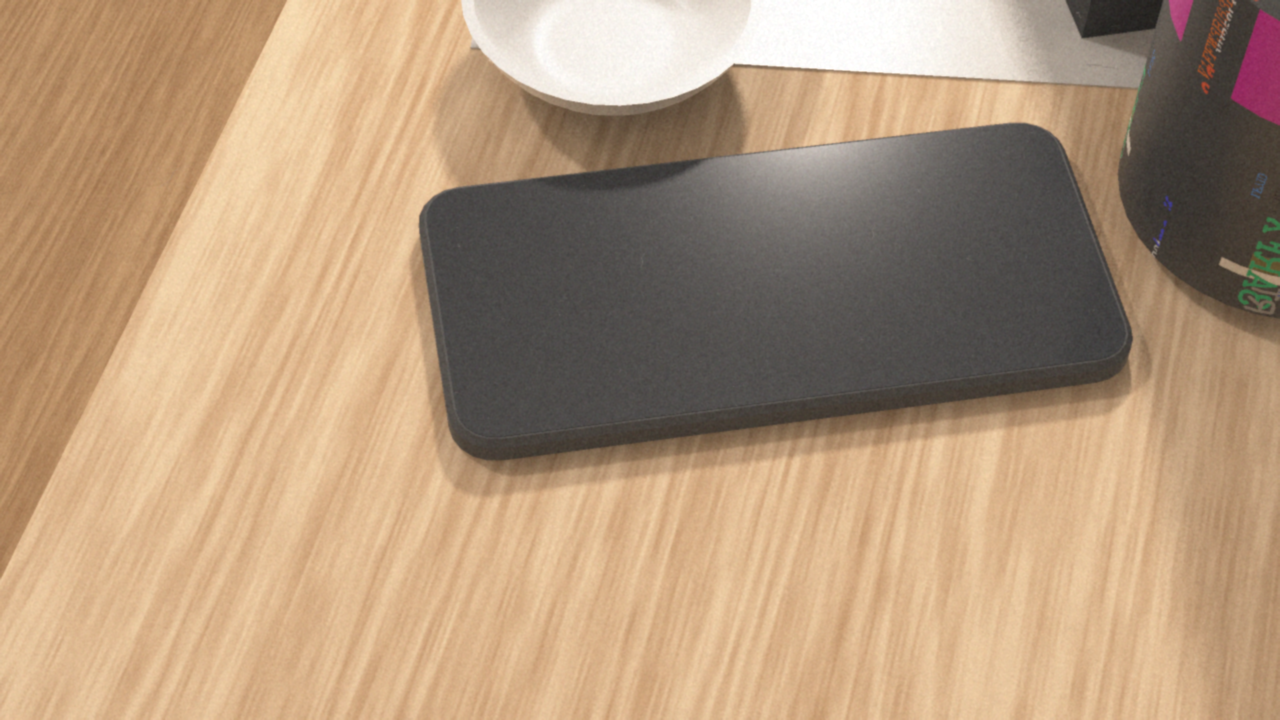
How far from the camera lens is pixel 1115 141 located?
0.591m

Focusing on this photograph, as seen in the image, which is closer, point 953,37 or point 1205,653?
point 1205,653

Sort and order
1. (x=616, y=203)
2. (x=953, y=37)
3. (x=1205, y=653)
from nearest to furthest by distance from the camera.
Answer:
(x=1205, y=653)
(x=616, y=203)
(x=953, y=37)

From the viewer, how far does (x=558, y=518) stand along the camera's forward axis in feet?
1.709

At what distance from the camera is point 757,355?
539 millimetres

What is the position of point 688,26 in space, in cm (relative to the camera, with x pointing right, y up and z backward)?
(1.2, 8.6, -60.4)

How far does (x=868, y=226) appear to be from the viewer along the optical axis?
56.2cm

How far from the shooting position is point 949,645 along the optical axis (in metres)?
0.504

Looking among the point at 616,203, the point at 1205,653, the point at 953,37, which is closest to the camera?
the point at 1205,653

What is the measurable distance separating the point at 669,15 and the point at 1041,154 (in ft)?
0.338

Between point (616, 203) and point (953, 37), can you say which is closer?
point (616, 203)

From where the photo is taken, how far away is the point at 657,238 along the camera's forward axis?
0.559 metres

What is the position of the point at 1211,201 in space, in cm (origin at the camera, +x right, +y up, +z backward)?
(12.9, 3.6, -53.3)

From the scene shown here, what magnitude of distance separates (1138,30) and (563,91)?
15.7 cm

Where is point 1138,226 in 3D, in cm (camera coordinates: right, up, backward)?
(11.9, 3.2, -56.3)

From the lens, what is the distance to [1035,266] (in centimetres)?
55.6

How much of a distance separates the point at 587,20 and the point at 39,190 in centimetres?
99.5

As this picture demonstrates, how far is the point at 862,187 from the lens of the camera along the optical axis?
0.570 metres

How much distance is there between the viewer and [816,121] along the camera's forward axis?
593 millimetres

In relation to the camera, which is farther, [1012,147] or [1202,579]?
[1012,147]

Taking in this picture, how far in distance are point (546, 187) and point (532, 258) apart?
0.073 feet

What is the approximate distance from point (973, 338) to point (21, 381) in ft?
3.289

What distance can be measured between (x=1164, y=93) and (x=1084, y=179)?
54 millimetres
